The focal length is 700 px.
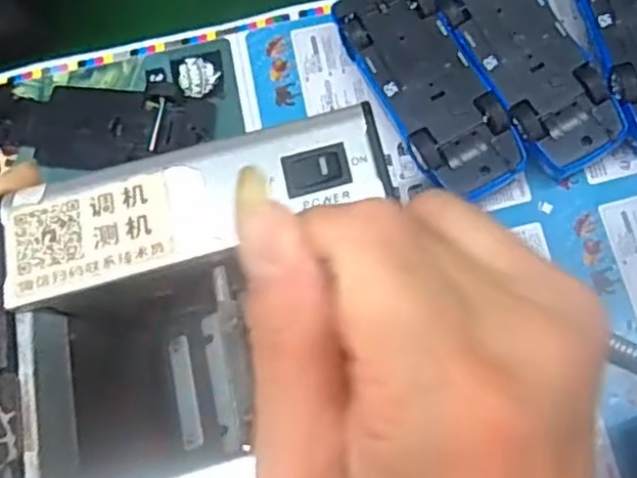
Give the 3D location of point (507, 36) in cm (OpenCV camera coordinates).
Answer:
(9.8, -10.6, 34.9)

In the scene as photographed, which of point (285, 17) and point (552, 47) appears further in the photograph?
point (285, 17)

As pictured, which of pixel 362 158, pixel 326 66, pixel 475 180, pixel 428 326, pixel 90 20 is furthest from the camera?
pixel 90 20

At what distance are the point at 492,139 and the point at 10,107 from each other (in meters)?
0.27

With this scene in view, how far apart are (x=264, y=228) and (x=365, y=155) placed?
0.08 m

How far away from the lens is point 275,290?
15.6 cm

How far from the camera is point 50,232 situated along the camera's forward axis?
243mm

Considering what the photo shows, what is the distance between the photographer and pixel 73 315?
0.27m

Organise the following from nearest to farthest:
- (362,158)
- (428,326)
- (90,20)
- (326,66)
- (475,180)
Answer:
(428,326) → (362,158) → (475,180) → (326,66) → (90,20)

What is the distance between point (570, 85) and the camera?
0.34 metres

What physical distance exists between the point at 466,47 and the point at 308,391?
249 mm

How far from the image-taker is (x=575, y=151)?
13.18 inches

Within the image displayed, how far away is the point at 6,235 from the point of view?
245mm

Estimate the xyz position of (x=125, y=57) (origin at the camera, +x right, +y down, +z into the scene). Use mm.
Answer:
(-111, -107, 427)

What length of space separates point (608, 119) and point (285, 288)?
0.797 feet

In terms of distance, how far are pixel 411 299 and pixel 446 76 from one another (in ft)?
0.78

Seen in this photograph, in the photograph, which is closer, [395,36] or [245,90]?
[395,36]

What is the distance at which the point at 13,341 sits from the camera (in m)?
0.24

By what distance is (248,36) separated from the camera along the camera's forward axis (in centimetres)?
41.4

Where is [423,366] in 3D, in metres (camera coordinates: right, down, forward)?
(0.020, 0.023, 0.131)

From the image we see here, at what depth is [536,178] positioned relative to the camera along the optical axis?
14.54 inches

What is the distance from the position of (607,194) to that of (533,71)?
80mm

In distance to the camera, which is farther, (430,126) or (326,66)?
(326,66)
